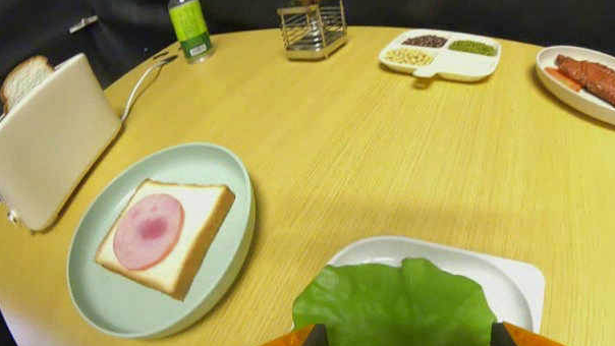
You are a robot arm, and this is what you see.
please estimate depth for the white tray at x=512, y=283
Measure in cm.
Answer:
16.7
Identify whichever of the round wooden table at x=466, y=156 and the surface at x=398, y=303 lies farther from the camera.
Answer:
round wooden table at x=466, y=156
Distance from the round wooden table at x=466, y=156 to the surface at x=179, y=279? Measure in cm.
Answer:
26.4
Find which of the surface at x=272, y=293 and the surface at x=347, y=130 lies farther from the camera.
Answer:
surface at x=347, y=130
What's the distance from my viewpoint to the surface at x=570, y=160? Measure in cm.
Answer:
23.3
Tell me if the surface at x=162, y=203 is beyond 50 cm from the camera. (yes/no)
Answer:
no
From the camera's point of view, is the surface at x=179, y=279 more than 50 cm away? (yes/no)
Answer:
no
